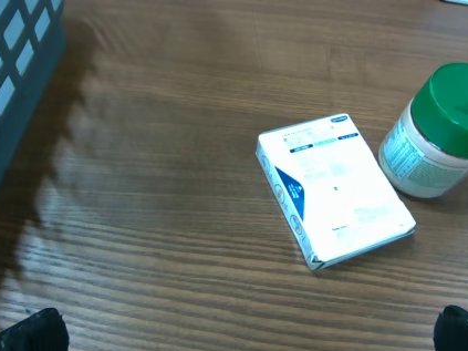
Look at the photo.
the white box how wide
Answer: 8.2cm
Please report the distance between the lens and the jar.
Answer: 22.6cm
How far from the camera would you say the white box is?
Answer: 25.3cm
